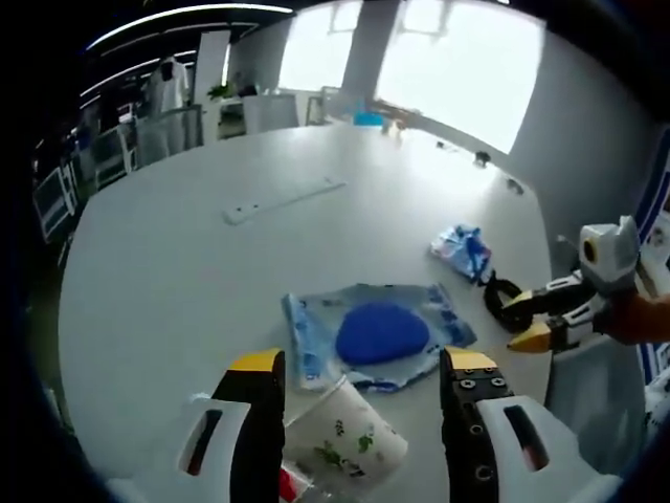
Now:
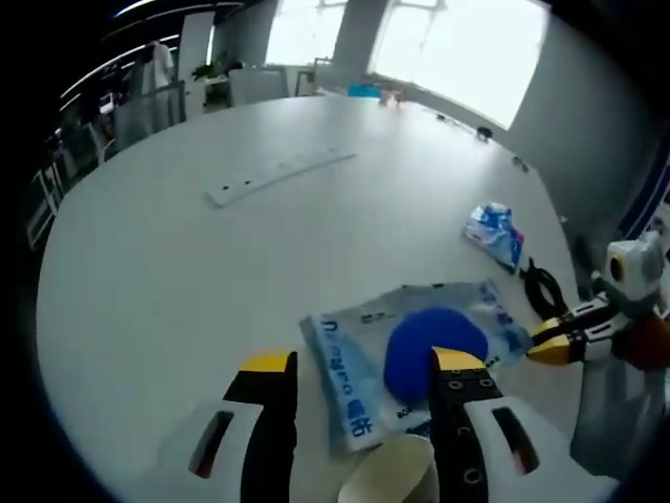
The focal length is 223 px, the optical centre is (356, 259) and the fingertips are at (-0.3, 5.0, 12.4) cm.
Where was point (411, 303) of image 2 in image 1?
[365, 297]
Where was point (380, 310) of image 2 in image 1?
[337, 298]
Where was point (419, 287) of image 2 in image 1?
[372, 286]
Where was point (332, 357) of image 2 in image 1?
[298, 321]
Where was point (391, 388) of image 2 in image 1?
[340, 352]
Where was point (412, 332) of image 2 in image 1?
[361, 316]
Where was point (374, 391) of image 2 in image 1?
[325, 351]
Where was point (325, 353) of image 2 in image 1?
[294, 316]
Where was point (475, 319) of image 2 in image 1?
[421, 314]
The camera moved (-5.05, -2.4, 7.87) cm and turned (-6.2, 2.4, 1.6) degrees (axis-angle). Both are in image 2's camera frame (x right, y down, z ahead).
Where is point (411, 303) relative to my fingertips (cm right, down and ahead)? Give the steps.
Match in image 1: (365, 297)
Lens distortion: small
With the camera's turn undone = (365, 297) rotated by (6.2, -2.4, -1.6) degrees = (356, 272)
Disparity in x = 356 − 411 = -55 px
Pixels from centre = 356 − 356 = 0 px
Depth = (focal length × move right − pixels from centre × move ahead) ÷ disparity = (223 × (-5.05) − 0 × 7.87) ÷ (-55) = (-1126.15 − 0) ÷ (-55) = -1126.15 ÷ (-55) = 20.5 cm
Right of the camera ≈ 5.2 cm
Down from the camera ≈ 4.2 cm
Offset = (right, down, depth) − fingertips = (5.2, 4.2, 20.5) − (-0.3, 5.0, 12.4) = (5.5, -0.8, 8.1) cm
Between the fingers? no
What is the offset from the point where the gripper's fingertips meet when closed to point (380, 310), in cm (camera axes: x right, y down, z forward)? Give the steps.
Match in image 1: (337, 298)
Lens distortion: small
With the camera's turn undone = (337, 298) rotated by (6.2, -2.4, -1.6) degrees = (329, 274)
Disparity in x = 329 − 380 = -51 px
Pixels from centre = 329 − 356 = -27 px
Depth = (focal length × move right − pixels from centre × move ahead) ÷ disparity = (223 × (-5.05) − (-27) × 7.87) ÷ (-51) = (-1126.15 − (-212.49)) ÷ (-51) = -913.66 ÷ (-51) = 17.9 cm
Right of the camera = (x − centre x) × depth ÷ focal length = (380 − 356) × 17.9 ÷ 223 = 1.9 cm
Down from the camera = (y − centre y) × depth ÷ focal length = (310 − 259) × 17.9 ÷ 223 = 4.1 cm
Offset = (right, down, depth) − fingertips = (1.9, 4.1, 17.9) − (-0.3, 5.0, 12.4) = (2.2, -0.9, 5.5) cm
Between the fingers? no
